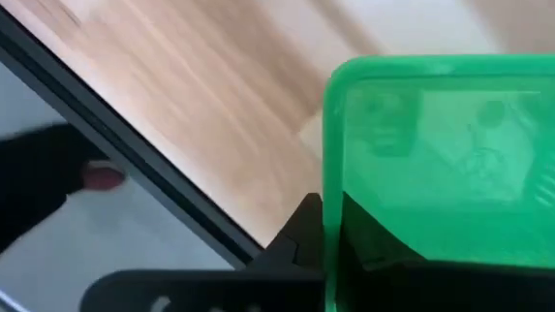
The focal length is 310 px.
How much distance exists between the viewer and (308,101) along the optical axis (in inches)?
6.09

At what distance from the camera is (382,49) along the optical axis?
14.2 cm

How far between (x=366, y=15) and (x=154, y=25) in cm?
10.0

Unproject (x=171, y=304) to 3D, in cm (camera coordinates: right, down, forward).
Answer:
(-1.2, 1.7, 3.7)

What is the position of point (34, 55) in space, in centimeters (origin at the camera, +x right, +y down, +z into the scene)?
(-12.7, -5.2, 16.6)

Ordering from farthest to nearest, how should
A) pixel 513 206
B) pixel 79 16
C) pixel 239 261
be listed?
pixel 239 261 > pixel 79 16 > pixel 513 206

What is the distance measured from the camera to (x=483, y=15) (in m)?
0.132

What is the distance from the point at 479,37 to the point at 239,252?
16.6 cm

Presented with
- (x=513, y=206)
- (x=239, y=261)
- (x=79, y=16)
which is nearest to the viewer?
(x=513, y=206)

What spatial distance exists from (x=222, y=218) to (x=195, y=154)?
0.133ft

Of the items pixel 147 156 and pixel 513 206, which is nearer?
pixel 513 206

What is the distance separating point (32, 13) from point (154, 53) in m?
0.065

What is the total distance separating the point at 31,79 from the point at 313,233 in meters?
0.179

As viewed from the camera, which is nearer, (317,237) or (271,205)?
(317,237)

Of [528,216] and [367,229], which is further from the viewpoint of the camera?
[528,216]

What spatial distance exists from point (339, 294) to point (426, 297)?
0.141 ft

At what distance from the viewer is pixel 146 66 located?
160 mm

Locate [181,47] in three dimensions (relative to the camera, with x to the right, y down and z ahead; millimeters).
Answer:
(-47, -53, 155)

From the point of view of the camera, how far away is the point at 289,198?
0.174m

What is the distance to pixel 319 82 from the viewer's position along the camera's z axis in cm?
15.1

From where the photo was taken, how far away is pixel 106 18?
0.154 m

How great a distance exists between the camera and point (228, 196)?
179mm

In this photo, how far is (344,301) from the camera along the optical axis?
7.4 cm
